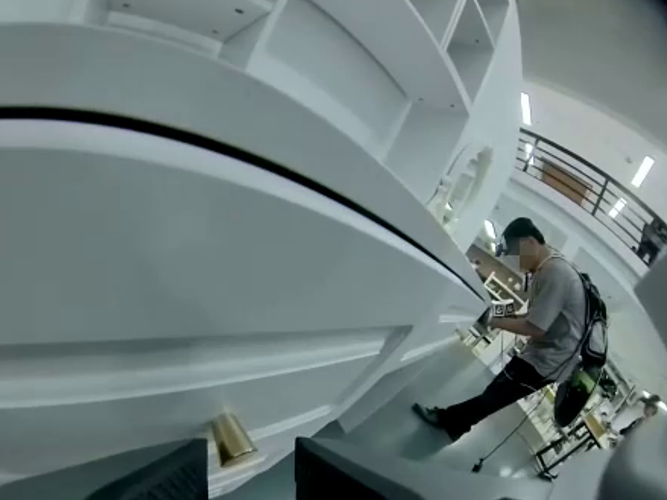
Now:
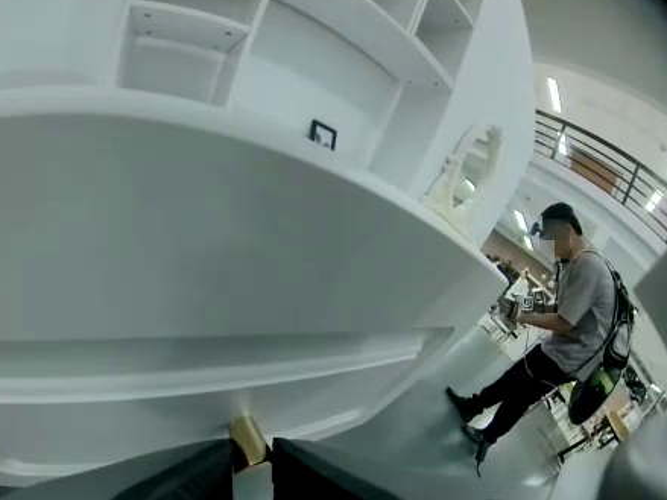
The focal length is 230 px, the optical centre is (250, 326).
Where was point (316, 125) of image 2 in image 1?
hidden
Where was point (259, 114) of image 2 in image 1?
hidden
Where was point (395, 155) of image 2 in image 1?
[402, 179]
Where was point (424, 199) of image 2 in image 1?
hidden
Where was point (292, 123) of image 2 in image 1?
hidden
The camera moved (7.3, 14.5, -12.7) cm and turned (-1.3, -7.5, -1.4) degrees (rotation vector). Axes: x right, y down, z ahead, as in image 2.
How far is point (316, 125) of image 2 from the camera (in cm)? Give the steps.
Same point in image 1: hidden, so can't triangulate
Depth ≈ 66.4 cm
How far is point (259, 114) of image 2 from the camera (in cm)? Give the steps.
Same point in image 1: hidden, so can't triangulate
Depth ≈ 60.2 cm
